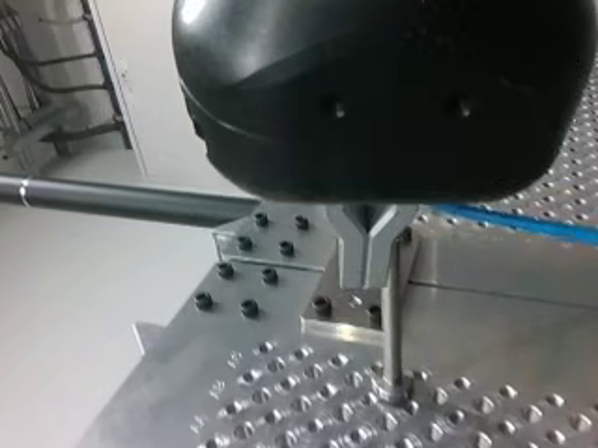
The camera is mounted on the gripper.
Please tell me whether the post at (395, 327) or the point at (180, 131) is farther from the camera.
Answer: The point at (180, 131), I'd say.
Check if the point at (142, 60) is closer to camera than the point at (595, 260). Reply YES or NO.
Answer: NO
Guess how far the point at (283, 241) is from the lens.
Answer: Roughly 14.8 inches from the viewpoint.
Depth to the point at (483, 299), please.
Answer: The camera is 12.3 inches from the point at (483, 299).
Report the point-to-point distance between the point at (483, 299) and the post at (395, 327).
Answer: Around 3.6 inches, point to point.
